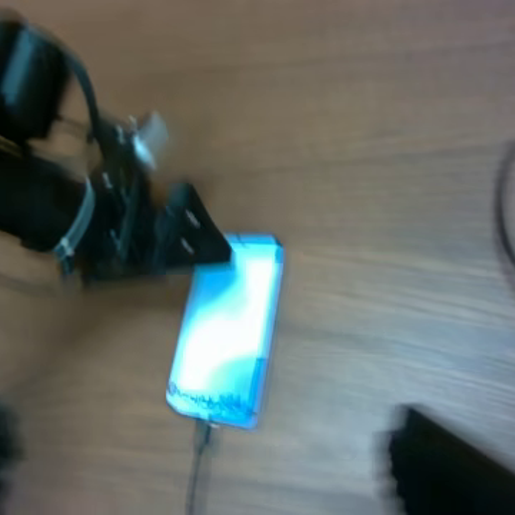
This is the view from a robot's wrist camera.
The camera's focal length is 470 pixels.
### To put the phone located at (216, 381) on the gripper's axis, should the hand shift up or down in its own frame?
down

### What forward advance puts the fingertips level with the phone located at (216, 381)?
~23.1 centimetres

